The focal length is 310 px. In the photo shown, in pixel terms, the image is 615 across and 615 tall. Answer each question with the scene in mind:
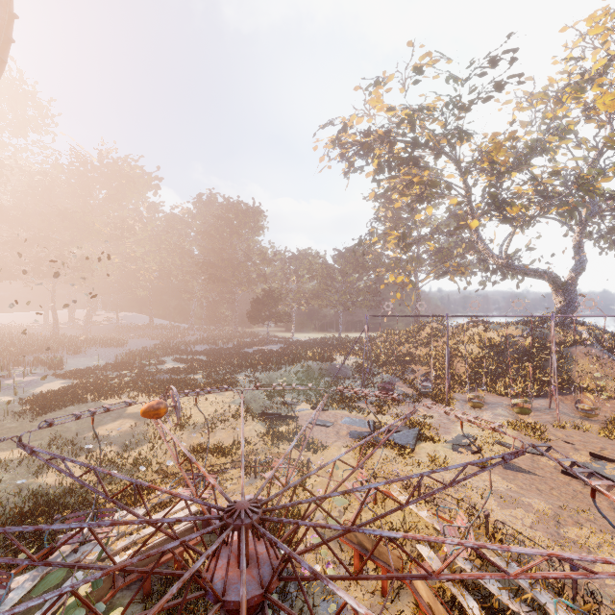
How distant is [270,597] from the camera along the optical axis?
4004 millimetres

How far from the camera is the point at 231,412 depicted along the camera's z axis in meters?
17.5

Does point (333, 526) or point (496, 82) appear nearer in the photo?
point (333, 526)

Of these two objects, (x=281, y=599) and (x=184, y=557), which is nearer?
(x=281, y=599)

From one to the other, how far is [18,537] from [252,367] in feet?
70.7

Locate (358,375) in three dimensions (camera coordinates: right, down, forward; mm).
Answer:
(4875, 6423, 29156)

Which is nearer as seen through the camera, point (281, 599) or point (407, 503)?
point (407, 503)

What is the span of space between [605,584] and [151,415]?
438 inches

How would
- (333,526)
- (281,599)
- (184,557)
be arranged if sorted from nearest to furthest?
1. (333,526)
2. (281,599)
3. (184,557)

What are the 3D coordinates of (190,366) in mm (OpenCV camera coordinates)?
(-11266, 5703, 29672)

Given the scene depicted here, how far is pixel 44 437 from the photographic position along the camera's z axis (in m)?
14.4

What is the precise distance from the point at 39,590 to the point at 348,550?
6511mm

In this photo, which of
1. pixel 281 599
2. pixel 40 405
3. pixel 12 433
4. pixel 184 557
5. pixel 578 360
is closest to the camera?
pixel 281 599

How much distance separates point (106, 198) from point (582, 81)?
6494 centimetres

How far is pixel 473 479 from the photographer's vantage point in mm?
11695

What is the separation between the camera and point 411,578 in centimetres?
379

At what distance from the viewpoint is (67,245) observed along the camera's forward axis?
157ft

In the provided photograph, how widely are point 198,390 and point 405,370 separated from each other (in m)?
26.8

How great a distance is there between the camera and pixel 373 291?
62031mm

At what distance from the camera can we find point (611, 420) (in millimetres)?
18125

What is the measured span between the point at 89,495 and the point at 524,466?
54.0 feet

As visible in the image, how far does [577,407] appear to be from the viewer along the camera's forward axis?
19672 millimetres

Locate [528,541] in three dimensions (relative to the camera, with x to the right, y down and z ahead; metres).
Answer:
(5.92, 6.28, 8.25)
